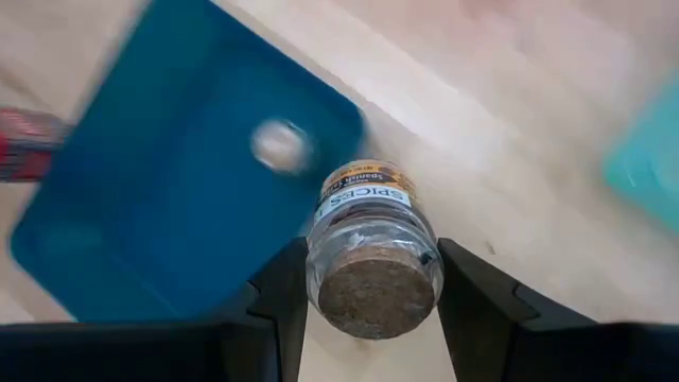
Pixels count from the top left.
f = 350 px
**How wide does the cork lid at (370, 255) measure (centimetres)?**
Maybe 2.9 cm.

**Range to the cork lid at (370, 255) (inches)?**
Approximately 3.3 in.

